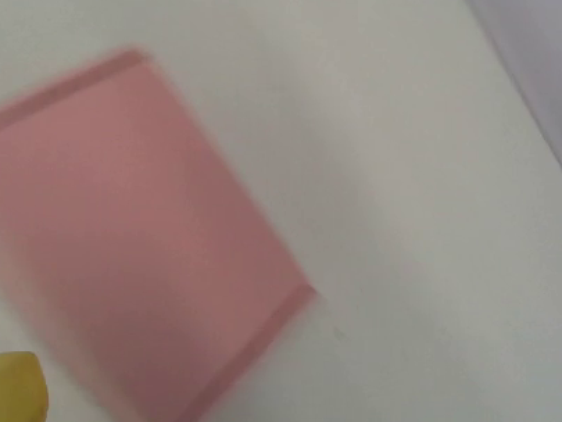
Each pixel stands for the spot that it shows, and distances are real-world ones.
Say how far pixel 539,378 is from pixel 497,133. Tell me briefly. approx 20.6 cm
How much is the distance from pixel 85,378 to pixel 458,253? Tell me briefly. Looks like 28.2 cm.
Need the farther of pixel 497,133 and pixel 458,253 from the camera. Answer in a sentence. The farther one is pixel 497,133.
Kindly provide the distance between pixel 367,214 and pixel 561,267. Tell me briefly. Straight line: 23.1 cm.
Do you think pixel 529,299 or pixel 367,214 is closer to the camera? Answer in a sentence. The closer one is pixel 367,214.
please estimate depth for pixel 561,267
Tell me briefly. 48.4 cm or so.
